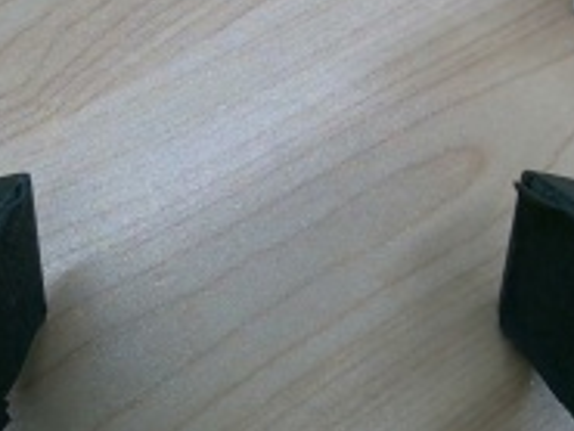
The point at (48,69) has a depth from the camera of 5 in.
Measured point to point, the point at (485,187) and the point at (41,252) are 3 in apart.
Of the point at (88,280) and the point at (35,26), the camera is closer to the point at (88,280).
